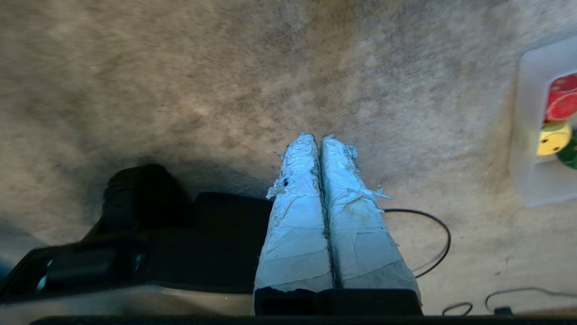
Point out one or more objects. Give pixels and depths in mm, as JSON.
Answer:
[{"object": "yellow die", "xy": [552, 137], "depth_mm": 447}, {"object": "red die", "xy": [565, 97], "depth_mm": 401}]

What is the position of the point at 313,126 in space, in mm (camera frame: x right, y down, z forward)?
(40, -58, 500)

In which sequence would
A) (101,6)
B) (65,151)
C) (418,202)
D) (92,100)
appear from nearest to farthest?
1. (101,6)
2. (92,100)
3. (65,151)
4. (418,202)

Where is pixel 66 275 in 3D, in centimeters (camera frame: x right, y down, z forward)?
(-28.1, 14.3, 38.4)

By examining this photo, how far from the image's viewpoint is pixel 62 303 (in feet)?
1.219

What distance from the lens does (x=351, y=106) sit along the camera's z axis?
472mm

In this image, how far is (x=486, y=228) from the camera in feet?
2.309

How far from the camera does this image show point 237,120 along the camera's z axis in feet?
1.618

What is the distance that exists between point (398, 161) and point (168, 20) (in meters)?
0.427

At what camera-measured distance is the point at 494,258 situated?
80.5 centimetres

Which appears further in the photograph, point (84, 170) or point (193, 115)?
point (84, 170)

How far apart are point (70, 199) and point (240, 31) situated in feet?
1.720

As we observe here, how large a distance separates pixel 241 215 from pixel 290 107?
0.214 meters

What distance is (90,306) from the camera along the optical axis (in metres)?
0.372

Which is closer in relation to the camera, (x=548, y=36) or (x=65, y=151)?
(x=548, y=36)

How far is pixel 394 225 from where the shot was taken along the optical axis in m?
0.699

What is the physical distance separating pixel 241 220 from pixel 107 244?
0.679 feet

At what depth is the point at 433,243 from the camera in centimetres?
75.3
